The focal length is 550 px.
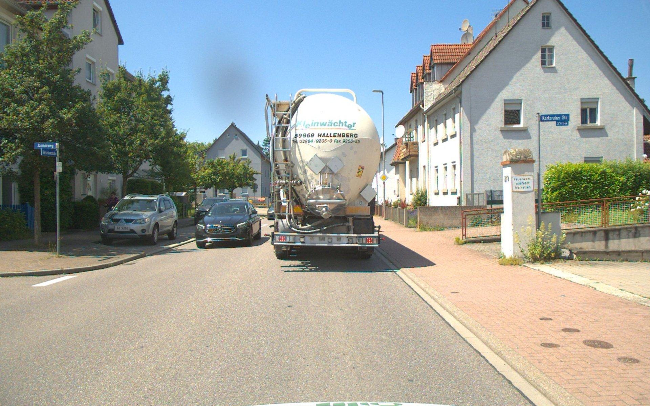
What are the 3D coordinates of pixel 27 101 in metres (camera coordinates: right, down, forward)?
(-8.44, -2.61, 15.24)

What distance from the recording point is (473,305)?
7.73 meters

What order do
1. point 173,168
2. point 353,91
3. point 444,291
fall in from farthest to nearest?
point 173,168
point 353,91
point 444,291

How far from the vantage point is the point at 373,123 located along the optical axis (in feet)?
39.0

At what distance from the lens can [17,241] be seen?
726 inches

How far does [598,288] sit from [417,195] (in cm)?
2808

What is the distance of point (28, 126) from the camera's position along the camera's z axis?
1410 centimetres

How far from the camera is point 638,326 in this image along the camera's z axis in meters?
6.20

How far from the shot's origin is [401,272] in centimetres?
1165

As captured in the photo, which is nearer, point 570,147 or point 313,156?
point 313,156

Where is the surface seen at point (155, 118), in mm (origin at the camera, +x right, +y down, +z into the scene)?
(-7572, -3336, 23664)

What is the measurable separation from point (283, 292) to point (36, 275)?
5.69 metres

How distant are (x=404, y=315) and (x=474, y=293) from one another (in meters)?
1.99

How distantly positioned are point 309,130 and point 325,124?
35 centimetres

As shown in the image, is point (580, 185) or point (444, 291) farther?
point (580, 185)

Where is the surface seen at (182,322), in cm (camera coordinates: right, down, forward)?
(-181, 143, 669)

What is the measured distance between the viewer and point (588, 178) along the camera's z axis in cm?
2270

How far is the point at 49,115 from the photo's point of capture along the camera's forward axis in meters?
14.7

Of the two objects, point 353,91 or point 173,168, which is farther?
point 173,168

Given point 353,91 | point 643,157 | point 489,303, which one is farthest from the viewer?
point 643,157

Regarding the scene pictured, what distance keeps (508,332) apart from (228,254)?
10488 millimetres

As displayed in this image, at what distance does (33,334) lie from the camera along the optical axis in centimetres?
629

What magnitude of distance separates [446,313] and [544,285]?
9.05 feet
